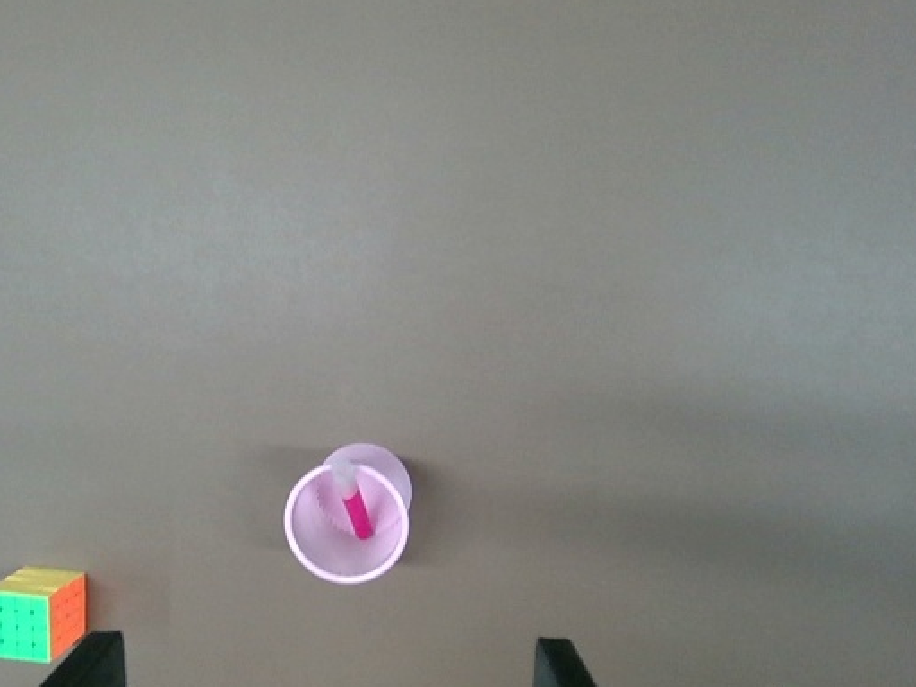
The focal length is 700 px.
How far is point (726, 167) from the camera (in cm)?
52.8
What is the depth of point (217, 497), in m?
0.61
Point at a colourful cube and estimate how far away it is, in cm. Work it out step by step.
Pixel: (34, 614)
Edges: (35, 567), (35, 662)
Size in pixels = 662 - 567 = 95 px
Real size: about 8.5 cm
Depth = focal length * real size / size in pixels = 700 * 8.5 / 95 = 62.6 cm
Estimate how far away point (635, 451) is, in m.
0.57
